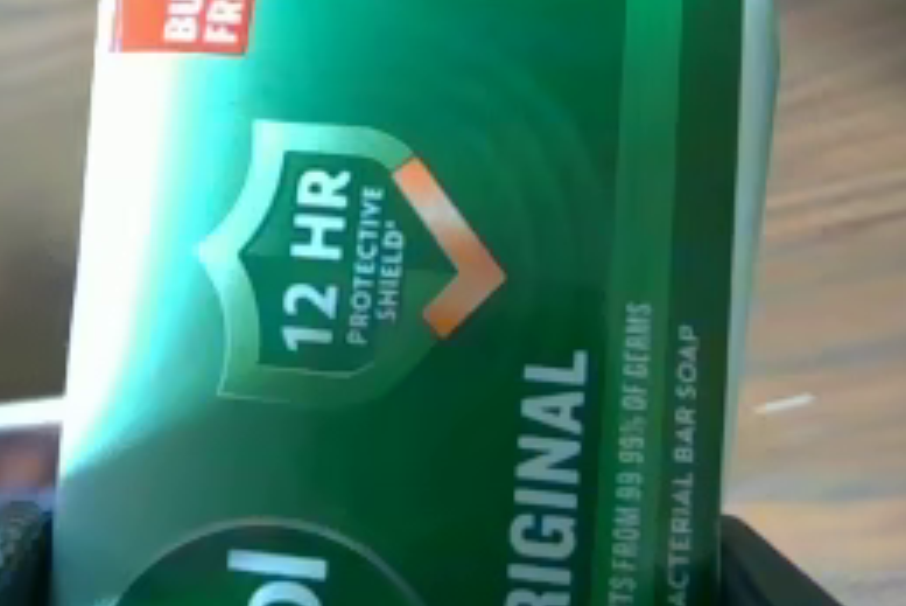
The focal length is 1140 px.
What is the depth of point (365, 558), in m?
0.079
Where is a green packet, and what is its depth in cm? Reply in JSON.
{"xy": [432, 134], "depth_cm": 8.4}
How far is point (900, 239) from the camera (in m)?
0.255
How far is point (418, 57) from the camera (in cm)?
8.5
